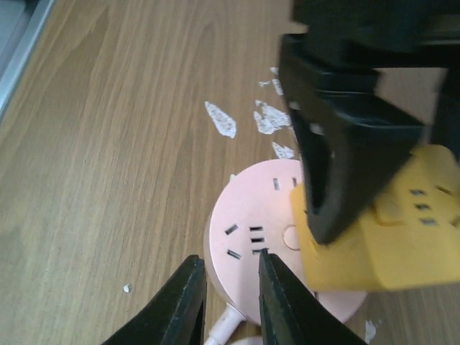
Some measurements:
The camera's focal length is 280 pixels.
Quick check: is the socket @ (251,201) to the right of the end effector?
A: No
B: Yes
B
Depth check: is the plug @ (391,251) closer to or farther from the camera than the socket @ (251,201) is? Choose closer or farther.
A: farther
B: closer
B
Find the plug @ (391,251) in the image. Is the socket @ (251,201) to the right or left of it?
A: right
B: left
B
